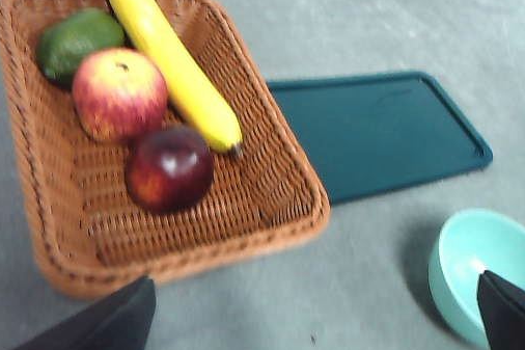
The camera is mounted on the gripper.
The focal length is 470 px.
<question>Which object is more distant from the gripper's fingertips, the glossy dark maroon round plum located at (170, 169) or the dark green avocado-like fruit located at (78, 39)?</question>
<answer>the dark green avocado-like fruit</answer>
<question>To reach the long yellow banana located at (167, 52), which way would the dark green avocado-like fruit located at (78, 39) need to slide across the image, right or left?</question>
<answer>right</answer>
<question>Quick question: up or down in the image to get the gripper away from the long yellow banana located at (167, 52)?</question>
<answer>down</answer>
